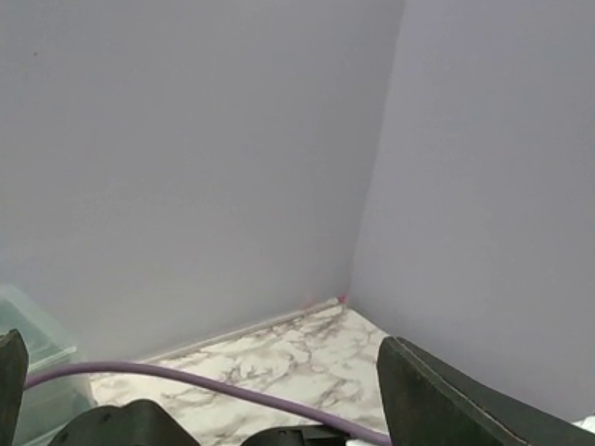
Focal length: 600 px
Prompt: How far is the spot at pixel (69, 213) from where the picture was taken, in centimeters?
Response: 79.9 cm

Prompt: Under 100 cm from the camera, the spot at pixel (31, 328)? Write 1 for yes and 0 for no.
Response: 1

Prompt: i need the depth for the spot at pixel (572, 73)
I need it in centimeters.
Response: 87.9 cm

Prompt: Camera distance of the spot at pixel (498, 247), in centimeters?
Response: 100.6 cm

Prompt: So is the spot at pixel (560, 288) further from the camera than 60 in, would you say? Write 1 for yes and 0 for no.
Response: 0

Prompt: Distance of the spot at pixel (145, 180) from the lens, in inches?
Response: 33.8 in

